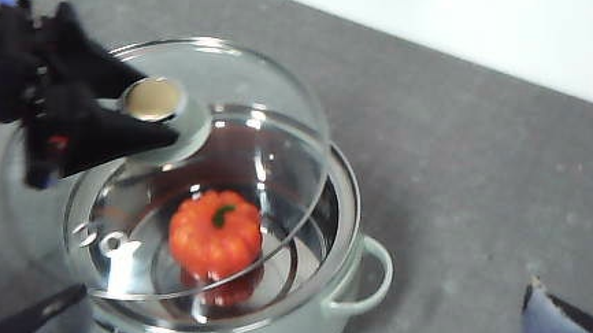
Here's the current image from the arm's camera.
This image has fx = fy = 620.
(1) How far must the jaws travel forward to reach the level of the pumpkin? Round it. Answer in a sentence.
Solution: The fingertips would come level with the pumpkin after a forward move of 35cm.
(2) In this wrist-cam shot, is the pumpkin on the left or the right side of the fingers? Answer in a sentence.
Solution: In the photo, the pumpkin is found to the left of the gripper.
